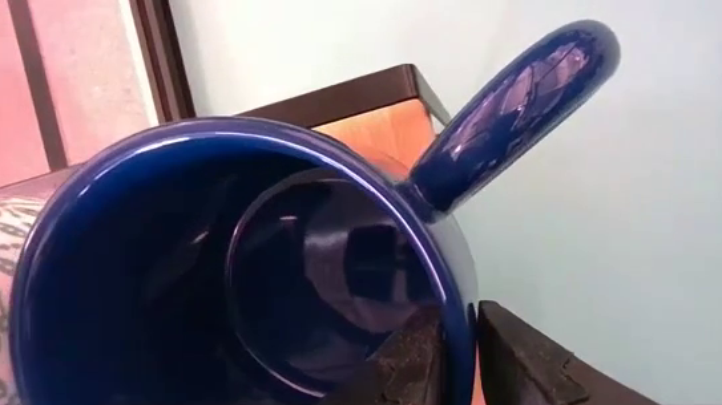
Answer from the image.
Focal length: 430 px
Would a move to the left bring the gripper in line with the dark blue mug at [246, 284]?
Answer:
Yes.
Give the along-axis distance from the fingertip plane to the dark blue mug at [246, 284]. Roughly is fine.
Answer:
3 cm.
